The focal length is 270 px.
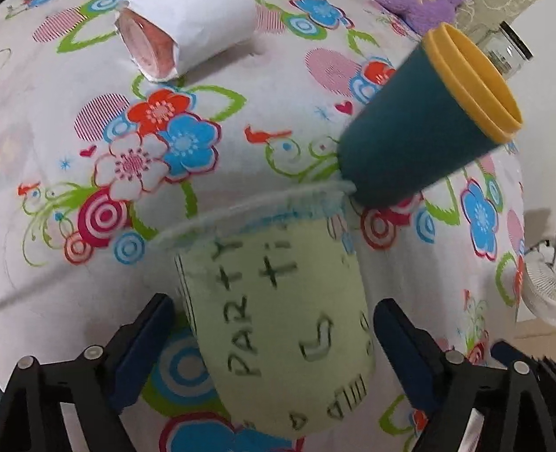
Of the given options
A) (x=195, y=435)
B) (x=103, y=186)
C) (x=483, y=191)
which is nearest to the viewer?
(x=195, y=435)

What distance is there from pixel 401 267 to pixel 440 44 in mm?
132

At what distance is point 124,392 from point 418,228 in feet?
0.635

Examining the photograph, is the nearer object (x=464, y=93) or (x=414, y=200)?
(x=464, y=93)

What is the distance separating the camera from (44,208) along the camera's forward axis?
0.338ft

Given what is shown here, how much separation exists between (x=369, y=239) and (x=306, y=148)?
0.225ft

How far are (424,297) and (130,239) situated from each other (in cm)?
18.2

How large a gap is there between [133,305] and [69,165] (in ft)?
0.279

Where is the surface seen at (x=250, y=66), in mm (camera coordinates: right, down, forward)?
(-19, -116, 171)

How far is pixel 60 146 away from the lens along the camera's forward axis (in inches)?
4.48

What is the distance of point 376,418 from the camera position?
127mm

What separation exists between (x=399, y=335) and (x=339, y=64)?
219mm

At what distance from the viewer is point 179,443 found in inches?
3.66

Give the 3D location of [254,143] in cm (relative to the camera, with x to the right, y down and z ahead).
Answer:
(-1.4, -4.8, 15.3)

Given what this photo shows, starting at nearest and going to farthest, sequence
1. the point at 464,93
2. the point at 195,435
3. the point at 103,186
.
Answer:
the point at 464,93 → the point at 195,435 → the point at 103,186

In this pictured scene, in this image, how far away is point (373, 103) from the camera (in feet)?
0.415

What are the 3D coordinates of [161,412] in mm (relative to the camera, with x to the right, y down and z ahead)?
(-54, 88, 96)

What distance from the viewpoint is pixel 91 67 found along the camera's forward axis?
0.132m

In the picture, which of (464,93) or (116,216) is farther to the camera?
(116,216)

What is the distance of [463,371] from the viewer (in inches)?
2.25

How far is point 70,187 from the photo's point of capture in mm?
111

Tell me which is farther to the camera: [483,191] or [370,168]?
[483,191]

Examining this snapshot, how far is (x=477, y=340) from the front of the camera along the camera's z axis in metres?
0.170
